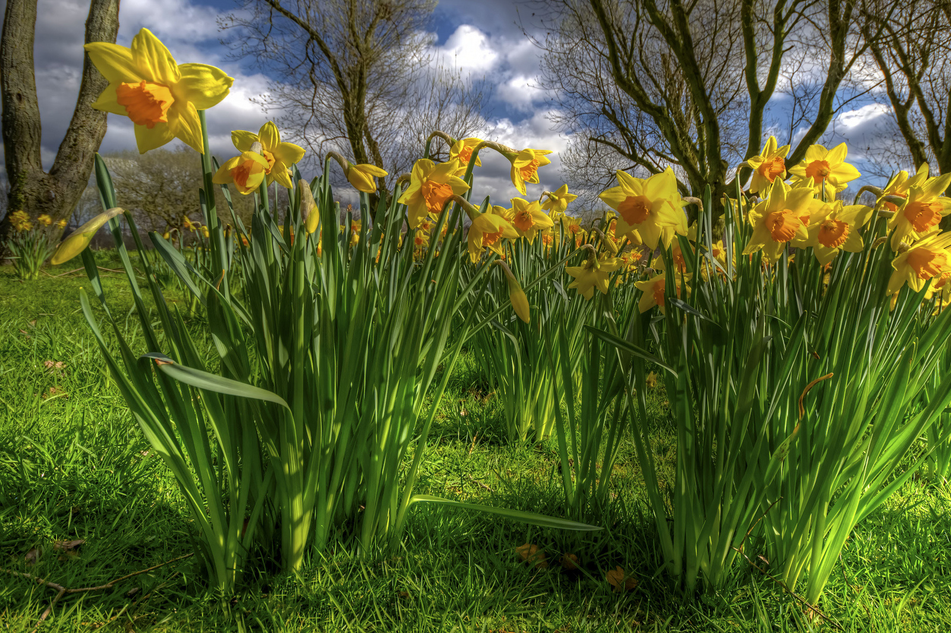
Question: Which is closer to where the photo was taken from, the fallen stick at x=68, y=592 or the yellow daffodil at x=157, y=91?
A. the yellow daffodil
B. the fallen stick
Answer: A

Question: Quick check: how far is the fallen stick at x=68, y=592 from the yellow daffodil at x=157, y=91?
A. 201 mm
B. 391 mm
Answer: B

Question: what length is the yellow daffodil at x=157, y=91
A. 62 mm
B. 29 mm
C. 42 mm
D. 90 mm
Answer: D

